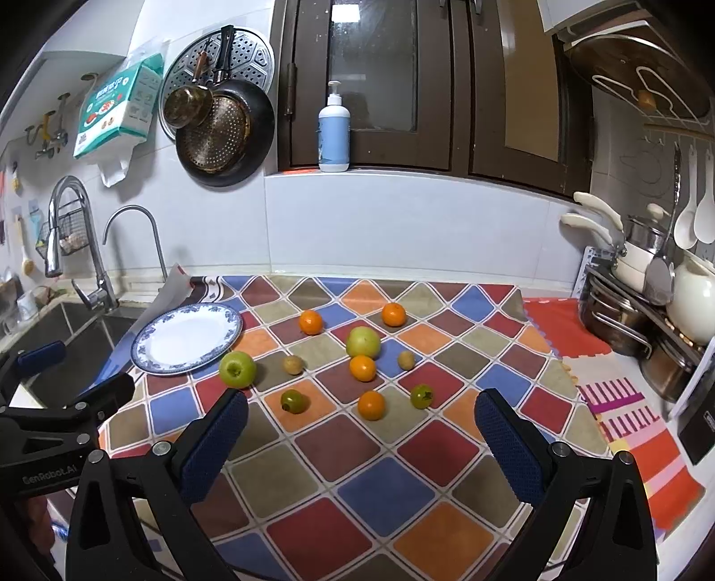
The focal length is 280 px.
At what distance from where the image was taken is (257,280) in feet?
1.80

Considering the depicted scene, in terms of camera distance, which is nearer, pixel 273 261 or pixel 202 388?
pixel 202 388

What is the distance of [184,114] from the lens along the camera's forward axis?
32.4 cm

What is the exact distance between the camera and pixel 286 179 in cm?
47.9

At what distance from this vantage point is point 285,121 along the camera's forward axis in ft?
1.55

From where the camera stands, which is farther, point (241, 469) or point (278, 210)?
point (278, 210)

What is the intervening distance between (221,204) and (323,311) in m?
0.32

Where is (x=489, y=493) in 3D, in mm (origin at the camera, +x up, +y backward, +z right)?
(-186, -208, 128)

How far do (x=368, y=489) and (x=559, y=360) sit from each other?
37.3 cm

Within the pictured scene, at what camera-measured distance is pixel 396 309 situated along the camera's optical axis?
46.6cm

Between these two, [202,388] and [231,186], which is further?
[231,186]

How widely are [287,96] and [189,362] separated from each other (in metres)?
0.54

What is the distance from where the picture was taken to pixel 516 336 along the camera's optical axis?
44.7 centimetres

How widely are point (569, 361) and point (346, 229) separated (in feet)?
1.62

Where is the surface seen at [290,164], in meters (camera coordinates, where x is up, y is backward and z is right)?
(0.309, -0.525, -0.153)

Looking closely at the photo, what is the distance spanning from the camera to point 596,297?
42.5cm

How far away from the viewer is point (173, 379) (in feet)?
1.07

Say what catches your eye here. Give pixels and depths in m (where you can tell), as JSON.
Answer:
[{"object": "green apple", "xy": [238, 369], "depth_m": 0.316}, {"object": "pump bottle", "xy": [334, 129], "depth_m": 0.432}, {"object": "blue-rimmed white plate", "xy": [187, 338], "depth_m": 0.418}, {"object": "rack", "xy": [648, 312]}]
